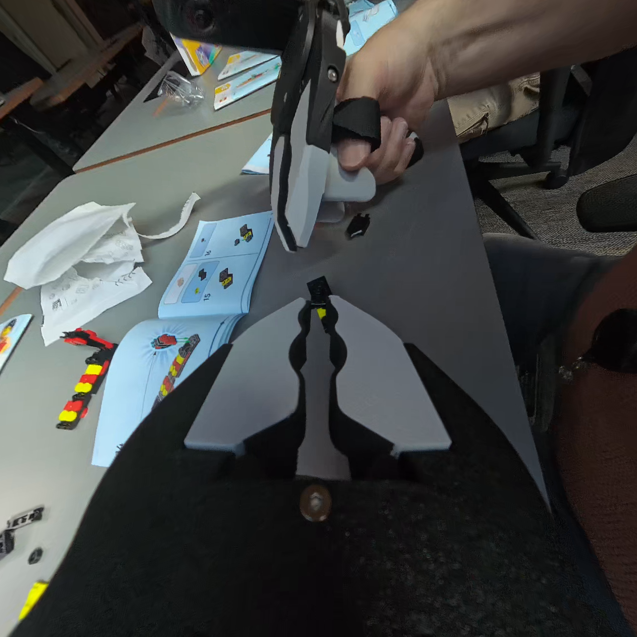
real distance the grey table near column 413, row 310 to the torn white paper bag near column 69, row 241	36.8 cm
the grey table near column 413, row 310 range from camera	19.1 cm
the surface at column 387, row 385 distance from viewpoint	7.9 cm
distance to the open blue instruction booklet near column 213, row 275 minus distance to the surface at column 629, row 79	-25.0 cm
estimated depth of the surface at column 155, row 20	261.8 cm
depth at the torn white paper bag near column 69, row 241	29.6 cm
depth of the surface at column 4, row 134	137.3 cm
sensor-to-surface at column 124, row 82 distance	241.2 cm
